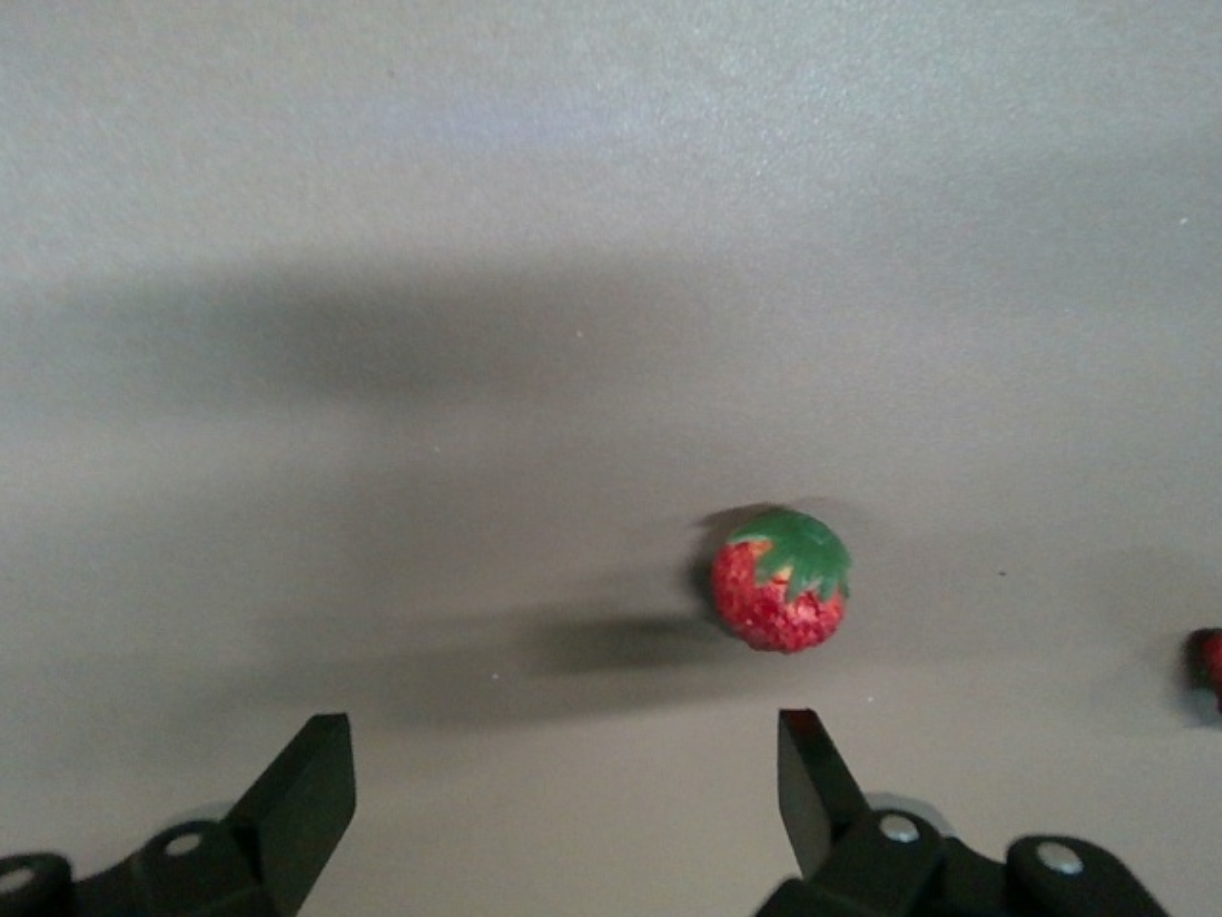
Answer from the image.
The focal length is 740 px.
**Question:** open gripper how much for the small red strawberry seen at (x=783, y=564) in m? Digits only.
**Answer:** 0.030

